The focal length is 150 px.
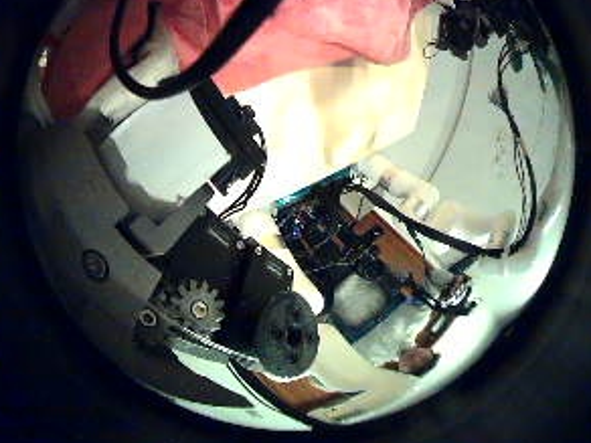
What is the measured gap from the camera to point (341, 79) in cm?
20.7

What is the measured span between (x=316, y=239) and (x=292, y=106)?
805 mm

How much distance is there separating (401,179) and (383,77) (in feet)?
1.032

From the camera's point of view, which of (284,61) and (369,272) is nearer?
(284,61)

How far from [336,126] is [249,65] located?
9.85 inches

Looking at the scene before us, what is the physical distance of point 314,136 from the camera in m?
0.297

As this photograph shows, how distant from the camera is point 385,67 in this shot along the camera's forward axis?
8.45 inches

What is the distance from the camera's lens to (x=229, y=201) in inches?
13.09

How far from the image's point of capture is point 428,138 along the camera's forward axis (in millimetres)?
798

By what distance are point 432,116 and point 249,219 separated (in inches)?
50.10

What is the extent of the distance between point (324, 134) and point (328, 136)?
0.65 inches

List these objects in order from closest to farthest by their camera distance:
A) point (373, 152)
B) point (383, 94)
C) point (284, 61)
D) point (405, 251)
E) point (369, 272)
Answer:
point (284, 61) < point (383, 94) < point (373, 152) < point (369, 272) < point (405, 251)

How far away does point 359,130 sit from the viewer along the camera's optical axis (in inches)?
13.78

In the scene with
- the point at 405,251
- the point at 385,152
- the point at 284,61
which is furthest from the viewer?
the point at 405,251

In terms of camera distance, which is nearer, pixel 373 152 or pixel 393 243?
pixel 373 152

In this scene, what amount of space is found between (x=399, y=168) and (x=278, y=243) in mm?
444

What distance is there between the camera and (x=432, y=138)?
77.1cm

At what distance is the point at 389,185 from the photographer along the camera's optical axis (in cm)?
45.4

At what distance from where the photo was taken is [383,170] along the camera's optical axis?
457 mm

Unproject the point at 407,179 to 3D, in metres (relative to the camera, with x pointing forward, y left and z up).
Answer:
(0.411, -0.356, 0.100)

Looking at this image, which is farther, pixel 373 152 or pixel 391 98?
pixel 373 152

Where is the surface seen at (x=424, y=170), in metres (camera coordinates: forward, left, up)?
(1.006, -1.076, 0.300)

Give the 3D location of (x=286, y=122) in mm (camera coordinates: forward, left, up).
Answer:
(239, 18, 177)
